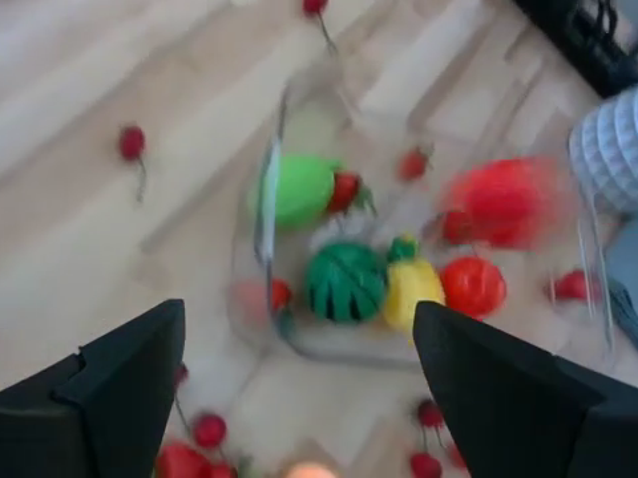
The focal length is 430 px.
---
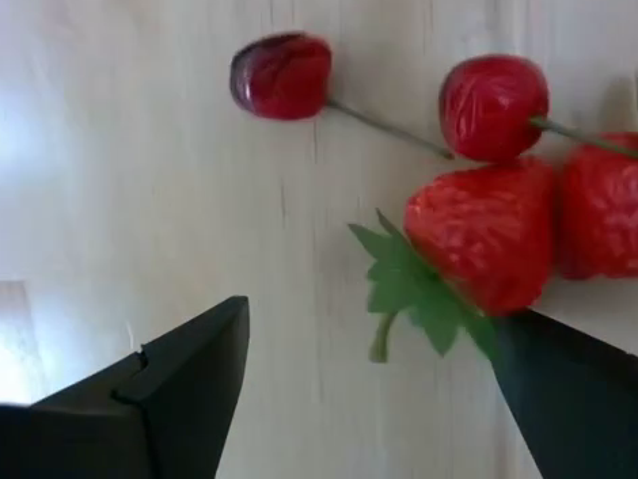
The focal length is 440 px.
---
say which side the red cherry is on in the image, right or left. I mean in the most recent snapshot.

Right.

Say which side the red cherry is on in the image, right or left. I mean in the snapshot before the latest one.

Left.

